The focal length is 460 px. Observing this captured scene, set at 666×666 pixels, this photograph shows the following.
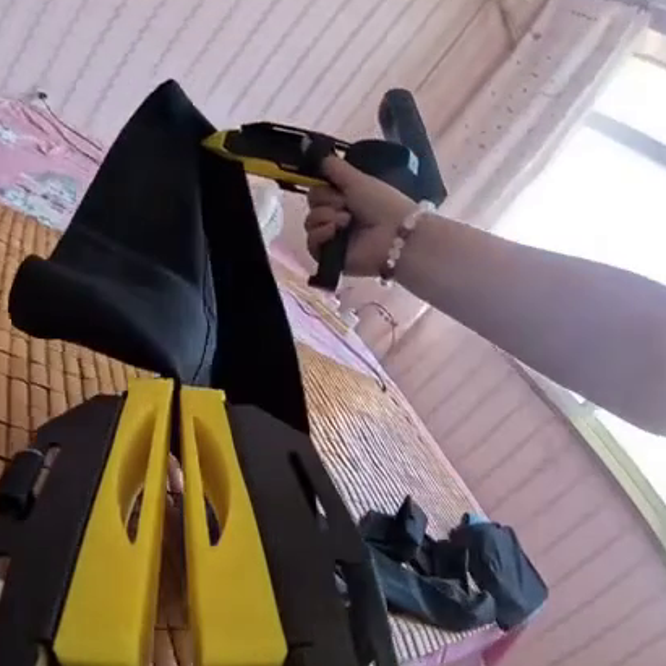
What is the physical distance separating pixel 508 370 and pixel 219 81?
1768 mm

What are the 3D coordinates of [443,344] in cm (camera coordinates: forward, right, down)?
(221.1, 52.9, 4.7)

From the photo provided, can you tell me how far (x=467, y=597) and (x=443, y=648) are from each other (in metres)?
0.157

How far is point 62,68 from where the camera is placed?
56.18 inches

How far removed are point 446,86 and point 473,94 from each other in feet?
0.680

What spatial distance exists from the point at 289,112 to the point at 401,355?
125.9 centimetres

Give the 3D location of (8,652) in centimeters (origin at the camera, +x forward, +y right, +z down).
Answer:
(4.3, -4.3, 4.6)

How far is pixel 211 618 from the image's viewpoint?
0.197 feet

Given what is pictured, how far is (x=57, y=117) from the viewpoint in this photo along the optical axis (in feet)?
4.700

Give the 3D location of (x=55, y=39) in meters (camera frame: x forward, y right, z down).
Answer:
(1.344, -0.959, -1.185)

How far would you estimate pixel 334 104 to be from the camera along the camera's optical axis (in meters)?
2.117

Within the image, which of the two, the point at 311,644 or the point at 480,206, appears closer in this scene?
the point at 311,644

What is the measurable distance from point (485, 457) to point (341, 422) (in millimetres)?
1115

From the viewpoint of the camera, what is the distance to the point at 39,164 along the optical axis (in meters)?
0.992

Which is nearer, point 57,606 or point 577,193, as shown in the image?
point 57,606

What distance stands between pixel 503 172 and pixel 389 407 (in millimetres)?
1364

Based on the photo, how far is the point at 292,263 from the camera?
2144 mm

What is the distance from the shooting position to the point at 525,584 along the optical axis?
3.485 feet

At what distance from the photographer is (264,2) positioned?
5.461 ft

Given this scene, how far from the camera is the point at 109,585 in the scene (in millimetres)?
59

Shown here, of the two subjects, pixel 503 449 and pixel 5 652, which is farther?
pixel 503 449
